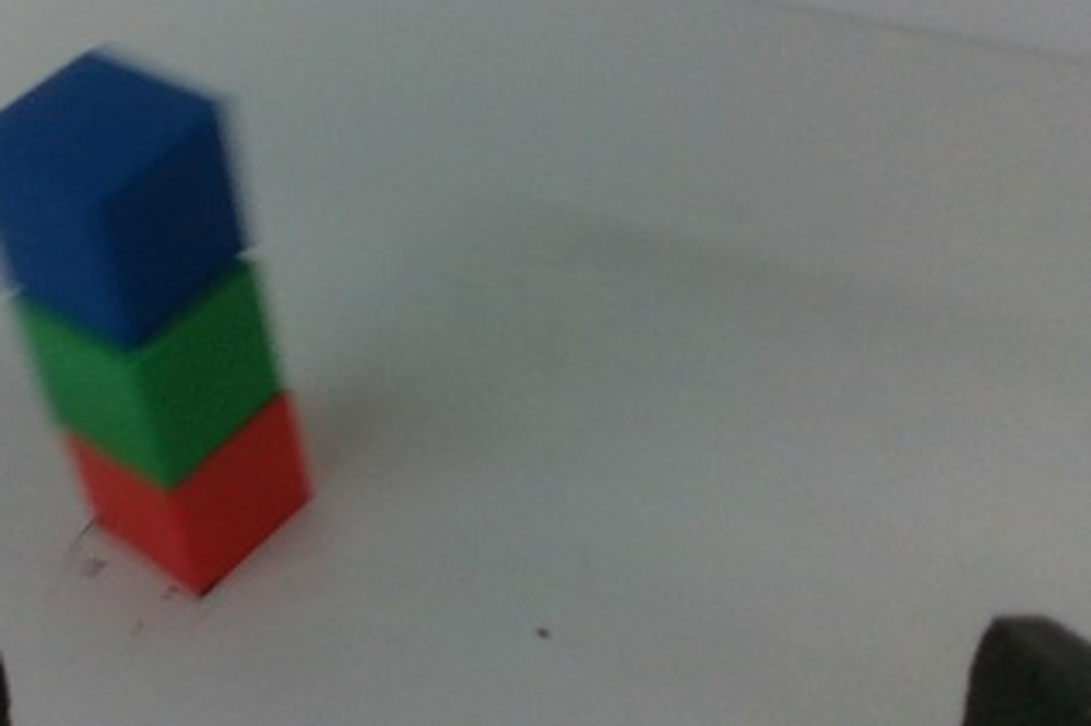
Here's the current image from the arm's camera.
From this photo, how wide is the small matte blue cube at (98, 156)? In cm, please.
~7.3 cm
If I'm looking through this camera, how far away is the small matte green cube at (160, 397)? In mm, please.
~423 mm
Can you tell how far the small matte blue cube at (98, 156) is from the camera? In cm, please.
~38.8 cm
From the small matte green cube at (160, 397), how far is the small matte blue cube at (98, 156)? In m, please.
~0.072 m
